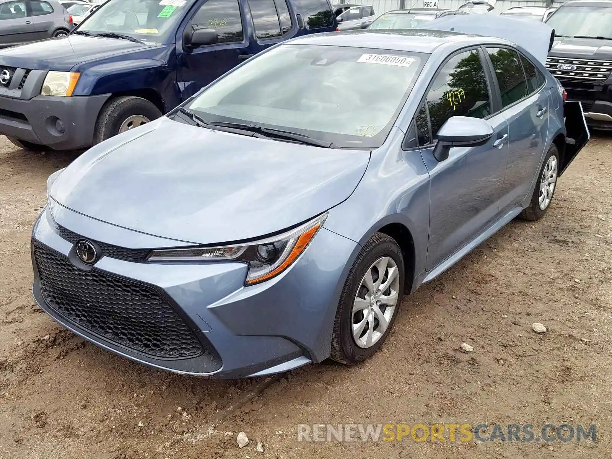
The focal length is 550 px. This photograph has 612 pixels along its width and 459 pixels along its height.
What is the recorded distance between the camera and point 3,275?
3.68 meters

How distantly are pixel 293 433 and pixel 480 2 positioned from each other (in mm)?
13628

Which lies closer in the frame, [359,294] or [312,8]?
[359,294]

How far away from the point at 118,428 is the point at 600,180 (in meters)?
5.87

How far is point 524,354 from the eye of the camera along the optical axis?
3.14 m

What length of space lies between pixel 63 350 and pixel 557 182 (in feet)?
17.8

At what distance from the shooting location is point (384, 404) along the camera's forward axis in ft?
8.78

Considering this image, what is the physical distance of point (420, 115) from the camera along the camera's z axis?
311 cm

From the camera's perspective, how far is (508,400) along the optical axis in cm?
275

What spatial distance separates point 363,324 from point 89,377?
1.41 metres

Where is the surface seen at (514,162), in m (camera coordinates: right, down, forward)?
(1.53, -0.49, 4.02)

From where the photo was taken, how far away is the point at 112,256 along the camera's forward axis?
234 cm

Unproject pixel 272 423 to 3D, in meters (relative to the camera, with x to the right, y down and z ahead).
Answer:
(-0.16, 0.90, 2.53)

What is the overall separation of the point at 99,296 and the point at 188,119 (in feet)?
4.78

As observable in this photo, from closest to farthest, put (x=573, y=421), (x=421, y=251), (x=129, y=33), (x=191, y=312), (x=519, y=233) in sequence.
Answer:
(x=191, y=312) < (x=573, y=421) < (x=421, y=251) < (x=519, y=233) < (x=129, y=33)

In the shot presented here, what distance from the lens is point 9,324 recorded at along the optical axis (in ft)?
10.3

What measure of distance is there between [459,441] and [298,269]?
43.0 inches

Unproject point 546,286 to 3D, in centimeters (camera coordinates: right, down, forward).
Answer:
(171, 41, 390)

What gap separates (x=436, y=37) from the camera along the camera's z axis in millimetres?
3672

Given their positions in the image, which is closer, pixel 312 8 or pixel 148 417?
pixel 148 417

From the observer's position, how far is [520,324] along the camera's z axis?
3434 mm

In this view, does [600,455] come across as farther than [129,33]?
No

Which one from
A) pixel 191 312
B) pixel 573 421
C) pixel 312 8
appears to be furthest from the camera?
pixel 312 8
